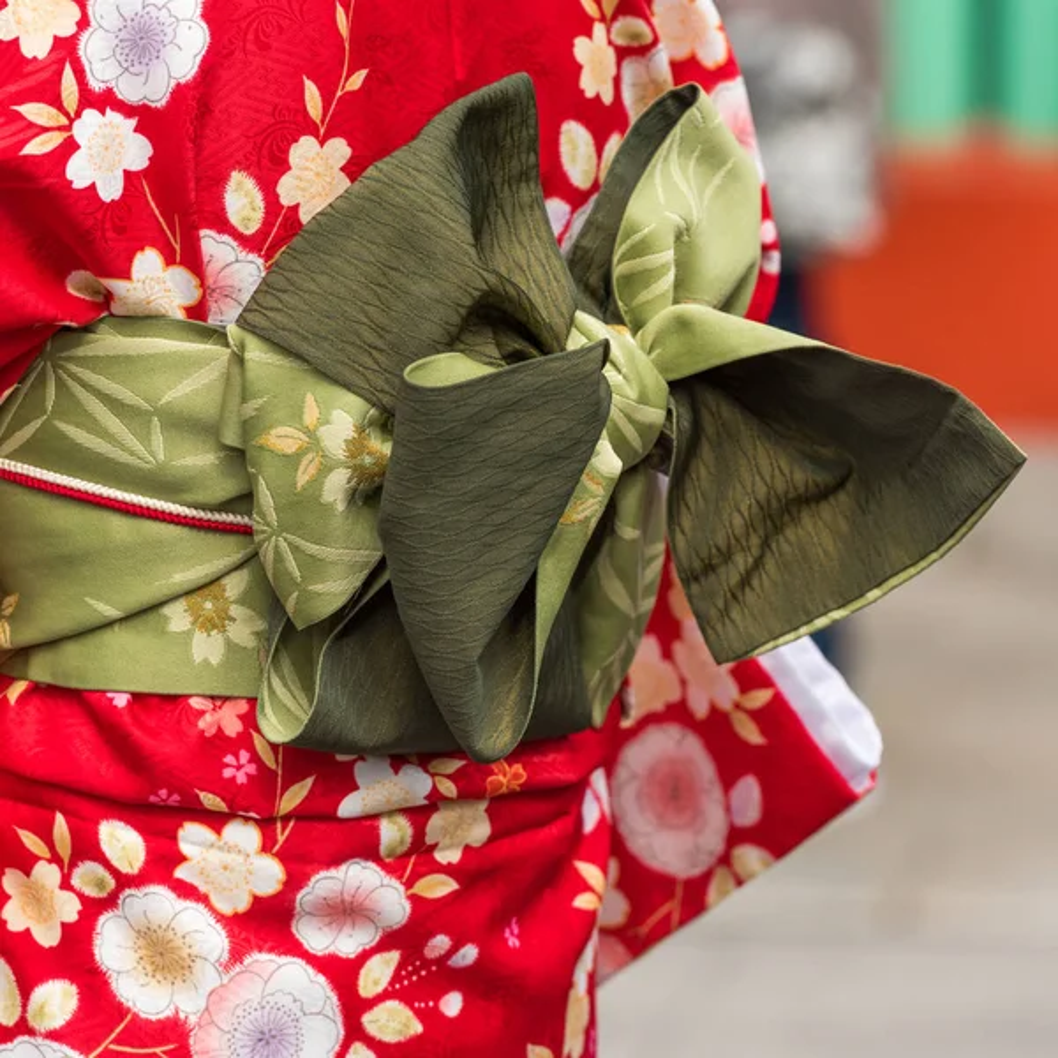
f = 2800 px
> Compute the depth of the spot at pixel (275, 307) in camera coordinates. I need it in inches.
51.8in.
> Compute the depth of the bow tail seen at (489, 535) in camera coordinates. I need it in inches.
51.7in.
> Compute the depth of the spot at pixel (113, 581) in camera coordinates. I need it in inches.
53.4in.
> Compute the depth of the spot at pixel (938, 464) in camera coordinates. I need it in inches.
54.8in.
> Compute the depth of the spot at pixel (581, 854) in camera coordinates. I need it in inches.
58.8in.
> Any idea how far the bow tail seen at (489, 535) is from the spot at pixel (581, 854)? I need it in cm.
25.2cm.
